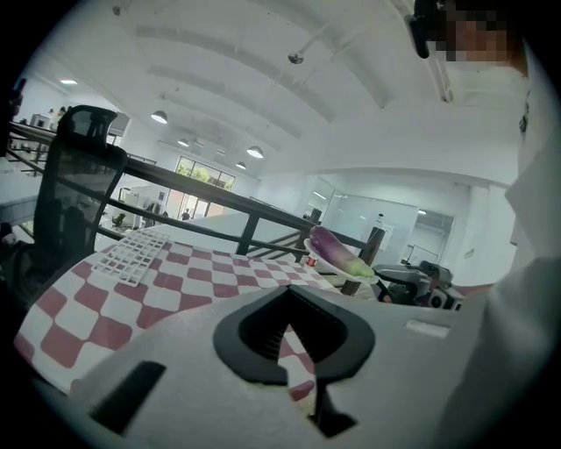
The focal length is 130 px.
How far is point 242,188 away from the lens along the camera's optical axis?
592.8 cm

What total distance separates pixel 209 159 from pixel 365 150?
6142 mm

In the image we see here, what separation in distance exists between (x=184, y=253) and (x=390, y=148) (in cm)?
285.2

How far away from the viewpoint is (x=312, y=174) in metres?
3.621

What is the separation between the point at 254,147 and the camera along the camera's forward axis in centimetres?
376.2

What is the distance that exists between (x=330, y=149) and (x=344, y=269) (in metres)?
3.489

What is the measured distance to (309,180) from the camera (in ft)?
12.785

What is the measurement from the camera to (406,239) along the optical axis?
274.8cm

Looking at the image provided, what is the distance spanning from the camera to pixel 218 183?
5760 millimetres

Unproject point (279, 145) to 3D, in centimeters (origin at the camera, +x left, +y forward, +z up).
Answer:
(19.6, 484.1, 316.1)

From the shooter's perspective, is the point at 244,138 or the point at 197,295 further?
the point at 244,138

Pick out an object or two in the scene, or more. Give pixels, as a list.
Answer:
- plain white ceiling (219,71)

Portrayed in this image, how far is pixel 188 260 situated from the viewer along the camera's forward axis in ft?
1.501

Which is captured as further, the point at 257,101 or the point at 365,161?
the point at 257,101

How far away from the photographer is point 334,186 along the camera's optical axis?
4638mm

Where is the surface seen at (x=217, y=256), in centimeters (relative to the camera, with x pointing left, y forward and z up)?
(31.7, 58.8, -15.5)

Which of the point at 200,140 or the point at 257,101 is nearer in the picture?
the point at 257,101

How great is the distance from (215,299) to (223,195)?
1.617 ft
